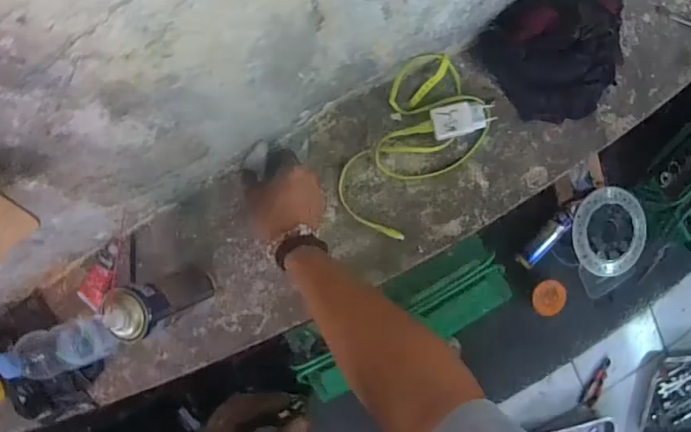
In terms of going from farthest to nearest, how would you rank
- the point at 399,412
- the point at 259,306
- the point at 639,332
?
1. the point at 639,332
2. the point at 259,306
3. the point at 399,412

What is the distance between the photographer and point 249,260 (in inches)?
26.32

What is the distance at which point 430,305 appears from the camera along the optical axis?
3.686 ft

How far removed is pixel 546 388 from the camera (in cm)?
129.8

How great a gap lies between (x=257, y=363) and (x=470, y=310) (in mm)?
553

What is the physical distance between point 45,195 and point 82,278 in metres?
0.282

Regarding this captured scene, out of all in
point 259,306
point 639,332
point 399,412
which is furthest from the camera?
point 639,332

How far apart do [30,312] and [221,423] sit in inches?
22.79

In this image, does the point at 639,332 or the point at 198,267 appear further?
the point at 639,332

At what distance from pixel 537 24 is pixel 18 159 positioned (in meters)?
0.586

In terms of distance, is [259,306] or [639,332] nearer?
[259,306]

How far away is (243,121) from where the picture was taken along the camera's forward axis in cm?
55.8

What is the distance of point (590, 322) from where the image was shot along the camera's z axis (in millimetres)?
1297

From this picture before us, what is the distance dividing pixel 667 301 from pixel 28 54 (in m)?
1.677

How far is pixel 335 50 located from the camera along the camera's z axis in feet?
1.637

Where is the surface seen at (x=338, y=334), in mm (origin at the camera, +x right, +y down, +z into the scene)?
(-5, 111, 442)

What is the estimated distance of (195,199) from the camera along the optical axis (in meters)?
0.665

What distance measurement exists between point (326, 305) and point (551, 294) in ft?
3.007

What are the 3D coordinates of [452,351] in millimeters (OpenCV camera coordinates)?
(88, 111, 377)

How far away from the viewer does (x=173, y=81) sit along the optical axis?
407 millimetres

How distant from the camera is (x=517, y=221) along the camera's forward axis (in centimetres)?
133.7

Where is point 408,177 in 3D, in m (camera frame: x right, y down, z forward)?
(0.083, -0.050, 0.635)
